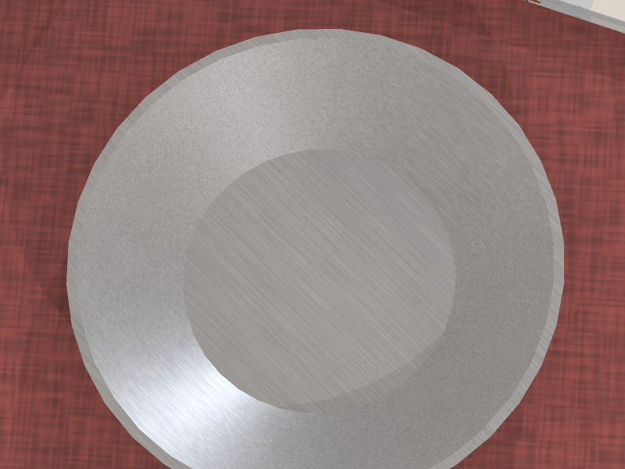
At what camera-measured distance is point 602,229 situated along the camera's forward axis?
808mm

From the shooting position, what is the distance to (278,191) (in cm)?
81.6

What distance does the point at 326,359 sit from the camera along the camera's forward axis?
31.51 inches

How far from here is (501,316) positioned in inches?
31.11

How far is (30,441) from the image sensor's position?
2.642ft

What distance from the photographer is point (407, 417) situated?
0.787 metres

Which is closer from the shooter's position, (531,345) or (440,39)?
(531,345)

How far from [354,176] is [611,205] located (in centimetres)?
7.6

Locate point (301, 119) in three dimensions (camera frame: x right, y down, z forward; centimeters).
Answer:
(-0.3, -3.4, 81.7)

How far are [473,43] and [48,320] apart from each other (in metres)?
0.152

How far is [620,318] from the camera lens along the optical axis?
0.800 m

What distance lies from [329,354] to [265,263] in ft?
0.111

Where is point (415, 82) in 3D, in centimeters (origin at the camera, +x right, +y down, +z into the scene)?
(3.0, -4.5, 80.7)

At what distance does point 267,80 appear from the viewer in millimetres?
814

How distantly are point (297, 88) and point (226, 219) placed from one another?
0.145ft
